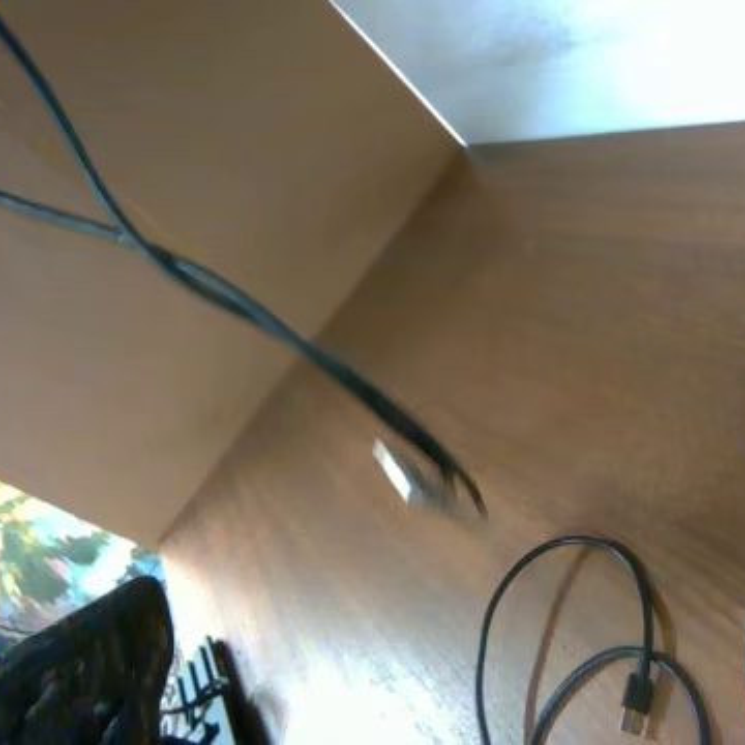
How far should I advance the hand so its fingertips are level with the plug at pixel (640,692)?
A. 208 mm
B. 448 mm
A. 208 mm
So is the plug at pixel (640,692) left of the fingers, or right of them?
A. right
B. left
A. right
